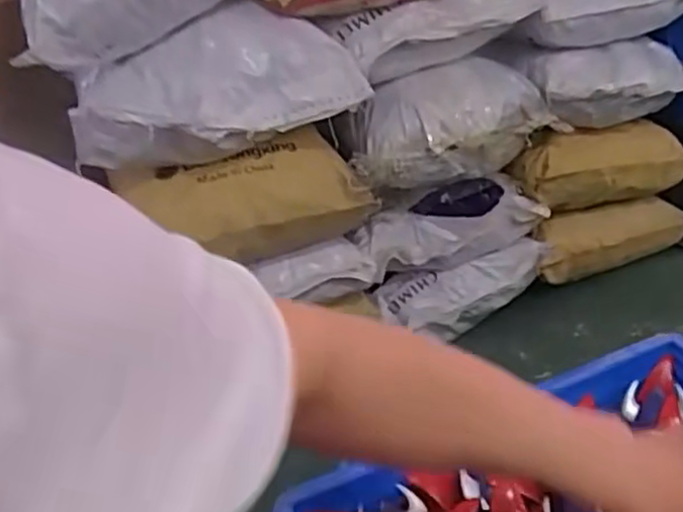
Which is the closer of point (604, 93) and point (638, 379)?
point (638, 379)

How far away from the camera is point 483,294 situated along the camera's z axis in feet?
5.062

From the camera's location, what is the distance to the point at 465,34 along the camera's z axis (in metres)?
1.356

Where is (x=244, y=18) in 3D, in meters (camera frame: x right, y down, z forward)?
(-0.163, -0.416, 1.244)

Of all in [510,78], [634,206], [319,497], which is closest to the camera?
[319,497]

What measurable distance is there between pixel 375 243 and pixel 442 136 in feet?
0.958

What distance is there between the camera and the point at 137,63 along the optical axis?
1212mm

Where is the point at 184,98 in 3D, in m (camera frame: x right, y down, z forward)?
(-0.247, -0.259, 1.185)

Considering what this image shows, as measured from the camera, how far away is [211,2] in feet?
3.697

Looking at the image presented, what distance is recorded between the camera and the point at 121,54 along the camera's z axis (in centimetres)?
115.3

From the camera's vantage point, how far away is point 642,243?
5.372 ft

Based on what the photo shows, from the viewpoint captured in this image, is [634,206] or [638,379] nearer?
[638,379]

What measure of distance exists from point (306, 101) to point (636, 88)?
0.697 metres

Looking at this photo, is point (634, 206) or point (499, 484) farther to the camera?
point (634, 206)

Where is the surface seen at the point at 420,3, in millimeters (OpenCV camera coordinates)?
(152, -479, 1292)

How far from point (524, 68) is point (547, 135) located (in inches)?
6.23

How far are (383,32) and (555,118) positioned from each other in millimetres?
409

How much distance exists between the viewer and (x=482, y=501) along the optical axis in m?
0.566

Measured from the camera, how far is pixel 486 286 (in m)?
1.532

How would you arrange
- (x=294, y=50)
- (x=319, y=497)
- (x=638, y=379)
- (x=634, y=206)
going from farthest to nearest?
(x=634, y=206), (x=294, y=50), (x=638, y=379), (x=319, y=497)

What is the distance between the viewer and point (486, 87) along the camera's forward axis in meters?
1.359

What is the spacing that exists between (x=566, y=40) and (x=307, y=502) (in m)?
1.153

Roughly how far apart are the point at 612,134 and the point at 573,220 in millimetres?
245
